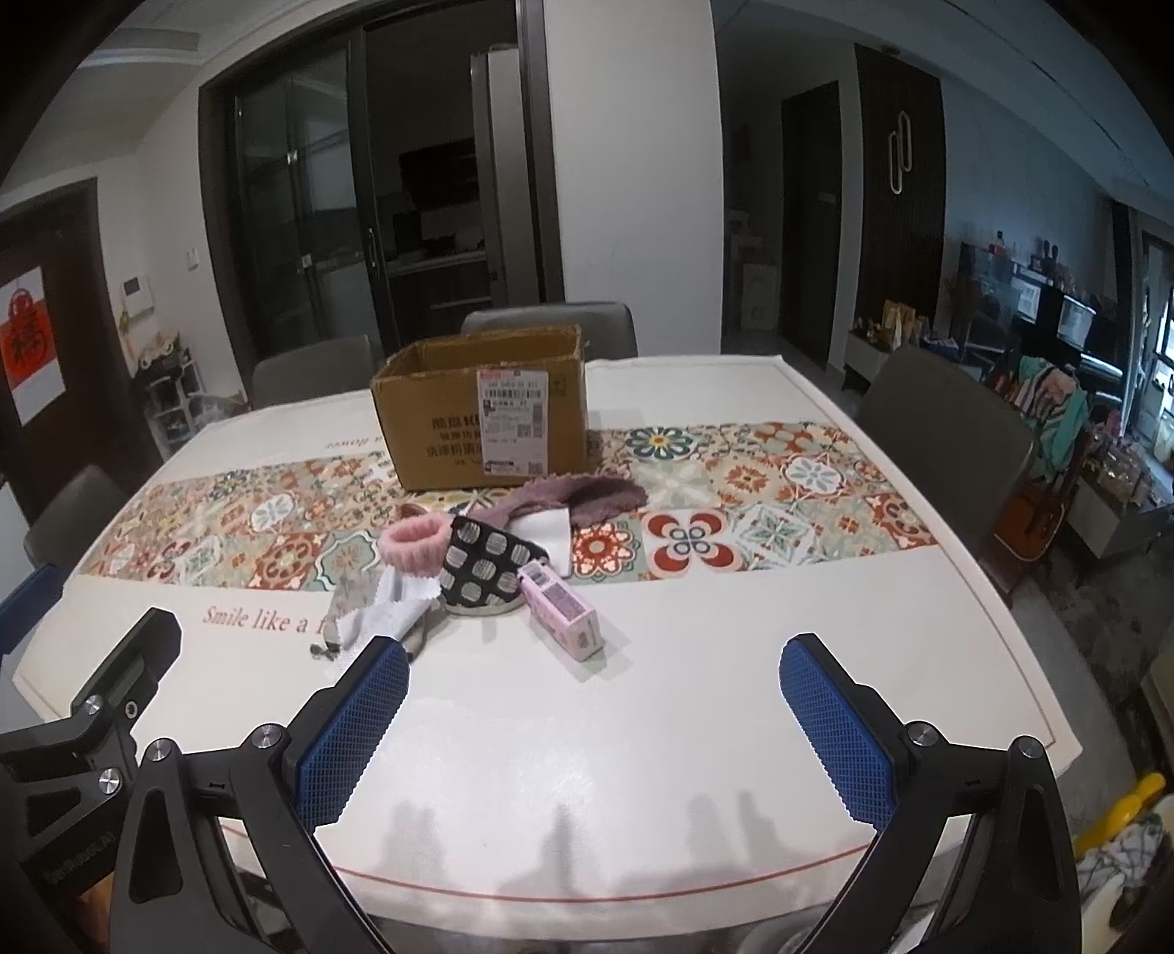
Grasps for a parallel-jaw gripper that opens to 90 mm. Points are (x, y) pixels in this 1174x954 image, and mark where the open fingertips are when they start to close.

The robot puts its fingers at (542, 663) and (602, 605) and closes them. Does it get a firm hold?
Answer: Yes

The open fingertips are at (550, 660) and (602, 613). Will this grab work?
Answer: Yes

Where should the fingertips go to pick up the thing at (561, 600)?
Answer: [[522, 649], [593, 591]]

